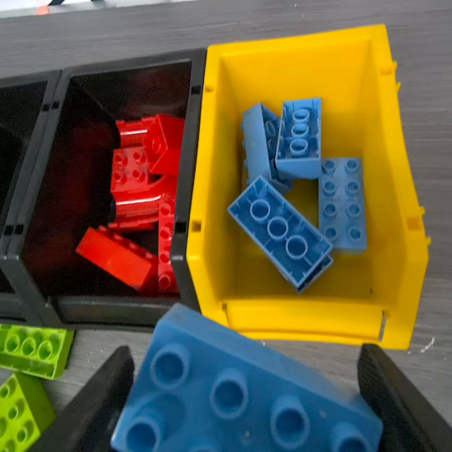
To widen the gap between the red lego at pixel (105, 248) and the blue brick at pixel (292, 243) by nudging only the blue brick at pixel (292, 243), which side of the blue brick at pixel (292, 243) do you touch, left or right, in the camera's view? left
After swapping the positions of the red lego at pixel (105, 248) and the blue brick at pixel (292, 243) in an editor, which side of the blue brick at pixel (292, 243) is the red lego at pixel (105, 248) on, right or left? right
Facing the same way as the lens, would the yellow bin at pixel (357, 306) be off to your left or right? right
